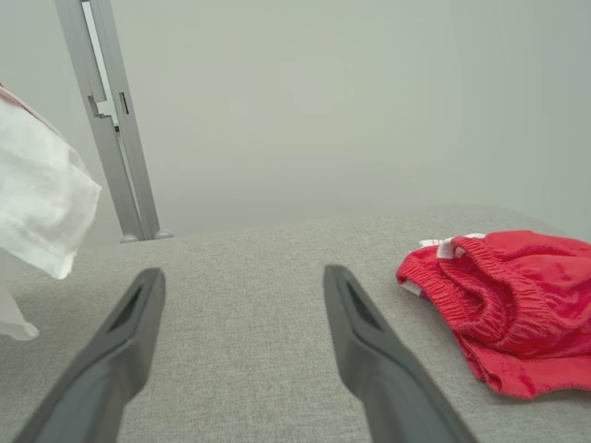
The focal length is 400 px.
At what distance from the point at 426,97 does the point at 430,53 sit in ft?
0.232

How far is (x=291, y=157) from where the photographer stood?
2.433ft

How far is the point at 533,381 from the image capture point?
247mm

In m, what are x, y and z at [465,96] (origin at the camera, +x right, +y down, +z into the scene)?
(0.289, -0.216, 0.754)

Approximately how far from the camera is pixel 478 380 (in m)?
0.261

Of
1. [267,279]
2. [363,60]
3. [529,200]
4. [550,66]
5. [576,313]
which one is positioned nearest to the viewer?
[576,313]

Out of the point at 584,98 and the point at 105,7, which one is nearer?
the point at 105,7

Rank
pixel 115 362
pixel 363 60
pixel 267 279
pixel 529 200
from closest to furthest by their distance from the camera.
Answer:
1. pixel 115 362
2. pixel 267 279
3. pixel 363 60
4. pixel 529 200

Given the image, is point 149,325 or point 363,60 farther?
point 363,60

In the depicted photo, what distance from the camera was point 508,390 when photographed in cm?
24.2

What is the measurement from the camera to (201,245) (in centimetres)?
42.9

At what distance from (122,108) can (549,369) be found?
2.154 feet

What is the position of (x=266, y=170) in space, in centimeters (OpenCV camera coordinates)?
(-5.6, -9.2, 74.3)

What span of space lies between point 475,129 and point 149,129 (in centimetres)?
58.5

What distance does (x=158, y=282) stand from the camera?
0.098 meters

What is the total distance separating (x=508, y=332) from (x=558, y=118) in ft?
2.276

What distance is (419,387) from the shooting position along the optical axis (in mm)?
73

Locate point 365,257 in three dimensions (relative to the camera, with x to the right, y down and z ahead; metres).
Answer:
(0.065, 0.036, 0.394)

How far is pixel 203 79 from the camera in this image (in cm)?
65.5

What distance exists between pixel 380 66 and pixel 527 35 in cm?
24.5

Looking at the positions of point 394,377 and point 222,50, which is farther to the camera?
point 222,50

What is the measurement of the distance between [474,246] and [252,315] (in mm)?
172

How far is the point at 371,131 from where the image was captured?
74.9cm
